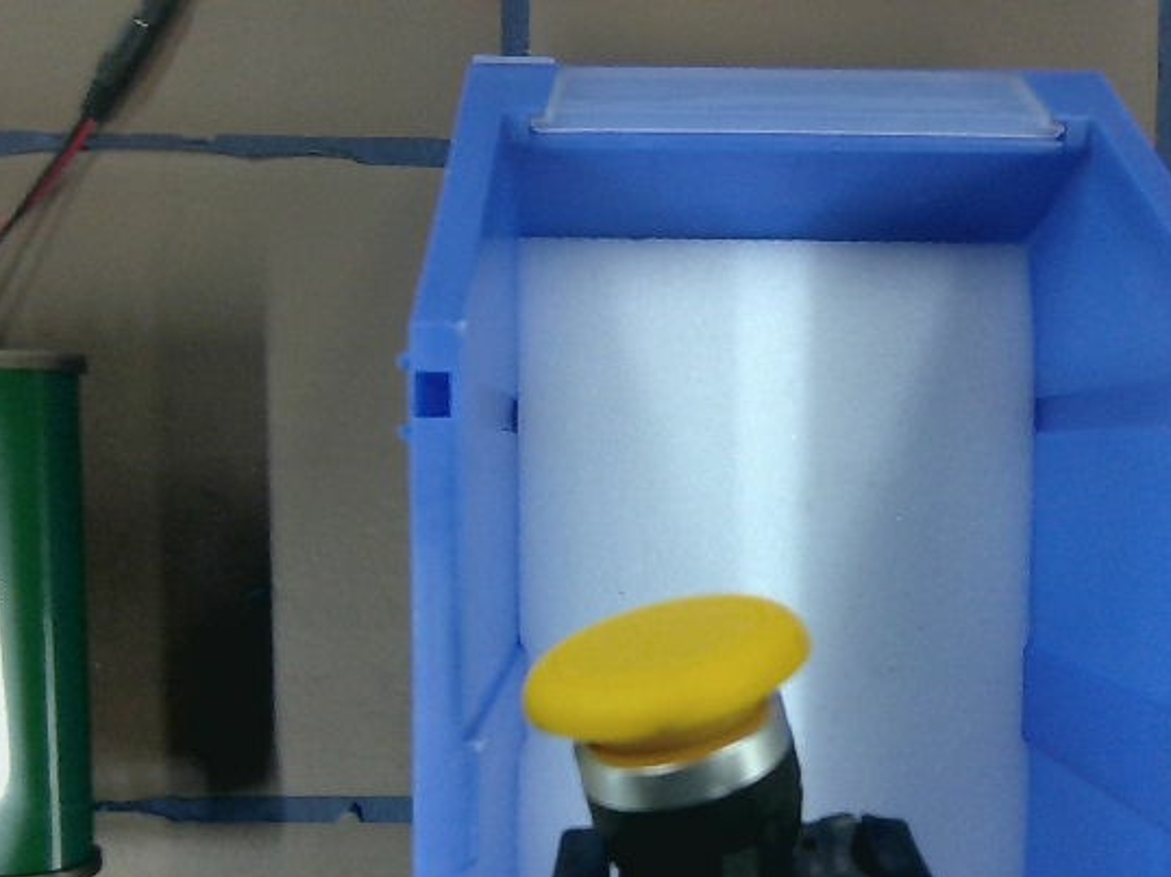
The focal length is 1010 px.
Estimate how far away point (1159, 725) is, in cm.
26.6
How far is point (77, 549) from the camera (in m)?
0.304
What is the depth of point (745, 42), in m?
0.357
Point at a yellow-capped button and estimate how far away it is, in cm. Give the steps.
Pixel: (664, 680)
Opposite edges: (532, 719), (808, 640)
Apparent size = √((808 - 532)² + (719 - 640)²) = 287 px
Physical size ≈ 4.2 cm
Depth = focal length · physical size / apparent size = 1010 · 4.2 / 287 = 14.8 cm
